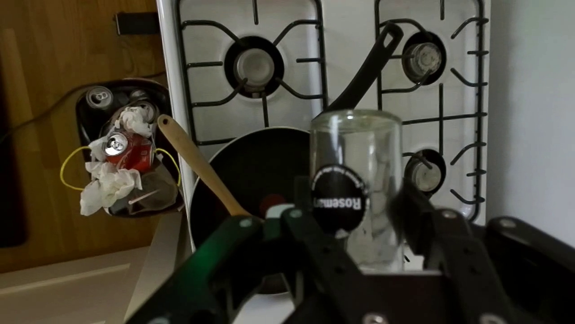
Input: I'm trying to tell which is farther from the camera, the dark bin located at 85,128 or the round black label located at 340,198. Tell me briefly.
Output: It's the dark bin.
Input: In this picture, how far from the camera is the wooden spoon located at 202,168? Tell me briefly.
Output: 44.0 cm or so.
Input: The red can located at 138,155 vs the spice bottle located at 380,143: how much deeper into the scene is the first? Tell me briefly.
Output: About 57.4 cm further away.
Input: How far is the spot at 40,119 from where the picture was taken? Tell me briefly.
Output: I'd say 124.2 cm.
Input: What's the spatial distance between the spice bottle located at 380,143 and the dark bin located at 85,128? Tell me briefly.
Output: Somewhere around 82.3 cm.
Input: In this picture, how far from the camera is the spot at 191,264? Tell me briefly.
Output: About 9.7 cm from the camera.
